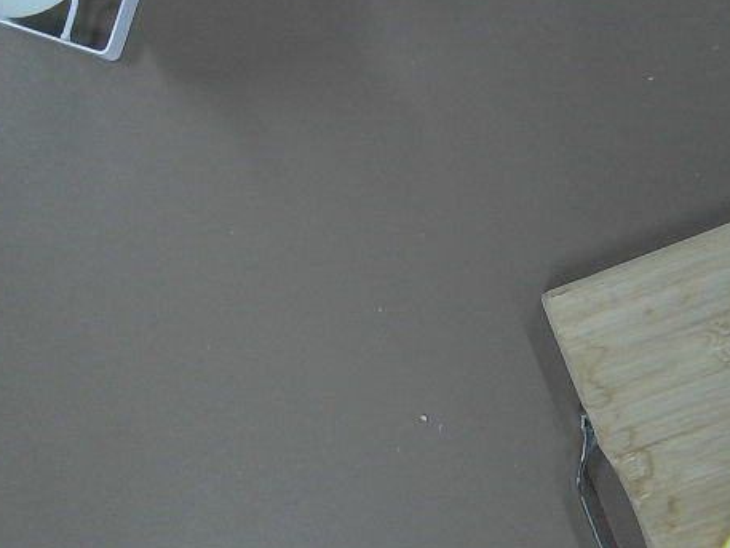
Prompt: What's the camera depth reading for point x=138, y=203, in inches?
Response: 15.9

Prompt: What's the camera depth reading for point x=567, y=267, in inches?
Response: 14.9

Prompt: What's the camera depth reading for point x=176, y=85, in inches?
Response: 15.7

